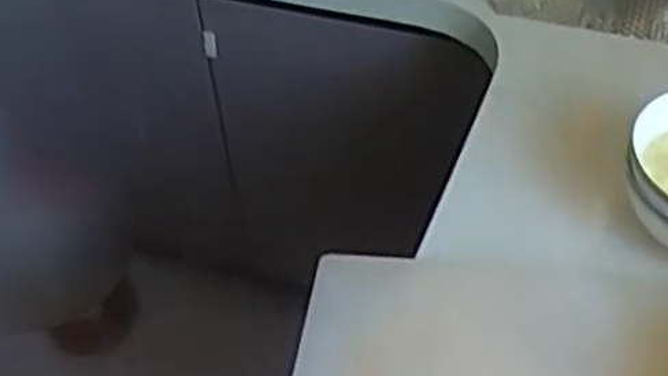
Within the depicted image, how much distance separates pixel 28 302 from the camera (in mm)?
1688

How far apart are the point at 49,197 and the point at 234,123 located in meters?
0.395

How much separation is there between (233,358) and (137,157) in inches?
16.07

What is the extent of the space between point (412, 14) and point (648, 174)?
523 mm

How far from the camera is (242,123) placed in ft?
5.071

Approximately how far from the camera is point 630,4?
1.091m

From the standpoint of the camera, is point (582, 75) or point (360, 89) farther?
point (360, 89)

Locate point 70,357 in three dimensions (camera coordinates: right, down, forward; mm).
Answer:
(-473, 307, 1711)

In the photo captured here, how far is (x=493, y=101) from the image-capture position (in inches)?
39.90

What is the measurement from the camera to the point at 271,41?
1334 mm

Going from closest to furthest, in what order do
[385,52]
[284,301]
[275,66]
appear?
[385,52], [275,66], [284,301]

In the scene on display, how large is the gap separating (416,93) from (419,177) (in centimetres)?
19.2

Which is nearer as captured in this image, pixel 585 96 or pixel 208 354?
pixel 585 96

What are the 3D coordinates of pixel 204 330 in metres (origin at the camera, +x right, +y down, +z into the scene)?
(-0.232, 0.257, 1.690)

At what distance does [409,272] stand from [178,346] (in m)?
1.064

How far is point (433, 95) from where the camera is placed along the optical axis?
50.60 inches

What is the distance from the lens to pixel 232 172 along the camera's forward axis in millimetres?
1642

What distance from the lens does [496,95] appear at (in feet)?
3.326

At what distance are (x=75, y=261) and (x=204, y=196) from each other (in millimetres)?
259

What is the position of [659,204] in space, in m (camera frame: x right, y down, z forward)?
(0.247, 0.012, 0.681)

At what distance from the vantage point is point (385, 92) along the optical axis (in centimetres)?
133.0

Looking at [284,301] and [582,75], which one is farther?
[284,301]

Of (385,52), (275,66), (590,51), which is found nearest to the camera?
(590,51)
